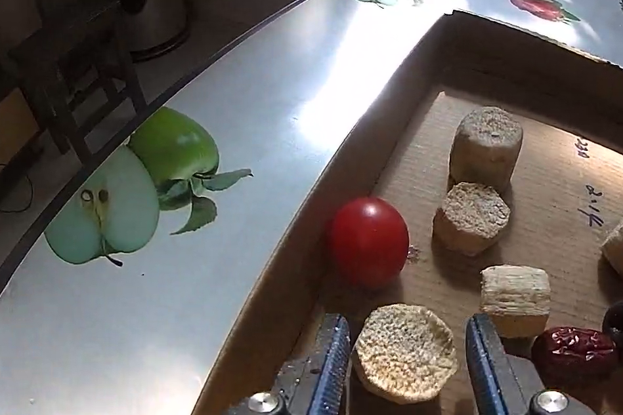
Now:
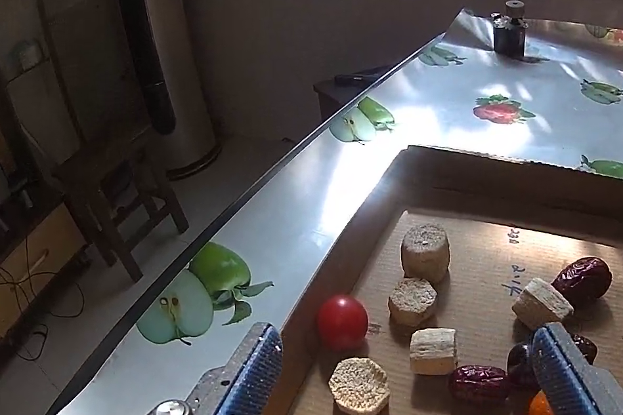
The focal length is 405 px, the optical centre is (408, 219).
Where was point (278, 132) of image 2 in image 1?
[254, 17]
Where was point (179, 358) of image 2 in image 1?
[108, 289]
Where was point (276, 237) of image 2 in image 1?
[261, 105]
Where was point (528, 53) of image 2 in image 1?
out of view
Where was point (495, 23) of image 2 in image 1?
out of view
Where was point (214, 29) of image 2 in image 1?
out of view
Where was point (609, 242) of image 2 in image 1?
out of view
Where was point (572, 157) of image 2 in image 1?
out of view
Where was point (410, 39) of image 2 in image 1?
out of view
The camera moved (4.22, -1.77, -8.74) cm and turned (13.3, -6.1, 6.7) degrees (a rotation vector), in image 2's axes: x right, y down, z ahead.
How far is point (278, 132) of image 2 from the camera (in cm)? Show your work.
In image 1: (254, 17)
Lens distortion: too large to triangulate
Depth by eye ~ 189.4 cm
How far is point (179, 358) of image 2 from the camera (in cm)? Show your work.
In image 1: (108, 289)
Lens distortion: too large to triangulate
Depth by eye ~ 21.4 cm
